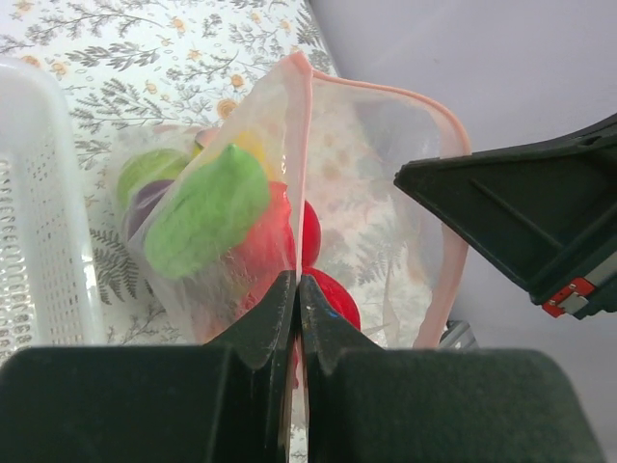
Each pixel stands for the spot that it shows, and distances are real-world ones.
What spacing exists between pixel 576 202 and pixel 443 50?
0.506 m

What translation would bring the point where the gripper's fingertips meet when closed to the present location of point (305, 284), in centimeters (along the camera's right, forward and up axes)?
(0.3, -2.3, 0.2)

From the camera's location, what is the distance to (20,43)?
1.319 feet

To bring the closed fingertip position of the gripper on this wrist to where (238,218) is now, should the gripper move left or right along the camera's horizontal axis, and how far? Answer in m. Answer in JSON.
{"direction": "left", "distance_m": 0.024}

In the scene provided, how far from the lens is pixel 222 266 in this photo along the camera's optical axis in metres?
0.166

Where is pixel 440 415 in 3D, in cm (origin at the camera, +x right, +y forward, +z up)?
(1.1, 2.9, -1.4)

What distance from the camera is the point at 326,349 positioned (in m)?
0.074

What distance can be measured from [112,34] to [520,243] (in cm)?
50.8

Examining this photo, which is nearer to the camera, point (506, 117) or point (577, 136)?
point (577, 136)

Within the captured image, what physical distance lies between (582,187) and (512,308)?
0.552 metres

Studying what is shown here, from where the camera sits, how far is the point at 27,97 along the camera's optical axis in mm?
317

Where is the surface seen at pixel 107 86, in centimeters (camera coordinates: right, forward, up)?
(-22.9, 44.3, 17.6)

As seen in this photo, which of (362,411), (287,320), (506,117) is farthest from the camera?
(506,117)

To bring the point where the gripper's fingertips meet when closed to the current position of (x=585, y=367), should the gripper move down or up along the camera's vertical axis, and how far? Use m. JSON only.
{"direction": "down", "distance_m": 0.188}

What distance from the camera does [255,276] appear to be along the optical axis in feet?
0.498

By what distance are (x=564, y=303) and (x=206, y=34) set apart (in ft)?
1.824

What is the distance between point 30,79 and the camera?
12.08 inches

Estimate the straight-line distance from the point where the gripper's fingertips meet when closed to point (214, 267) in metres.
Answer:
0.043

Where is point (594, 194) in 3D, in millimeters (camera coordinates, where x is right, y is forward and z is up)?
(121, 154, 17)

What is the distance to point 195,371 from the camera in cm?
3.2

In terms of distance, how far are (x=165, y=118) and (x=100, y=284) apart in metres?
0.219

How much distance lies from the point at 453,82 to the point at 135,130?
1.529 ft

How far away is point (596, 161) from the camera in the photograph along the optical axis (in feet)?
0.490

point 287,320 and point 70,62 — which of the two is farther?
point 70,62

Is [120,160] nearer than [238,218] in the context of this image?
No

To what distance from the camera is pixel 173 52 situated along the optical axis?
503mm

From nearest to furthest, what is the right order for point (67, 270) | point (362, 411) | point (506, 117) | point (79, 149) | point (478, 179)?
point (362, 411), point (478, 179), point (67, 270), point (79, 149), point (506, 117)
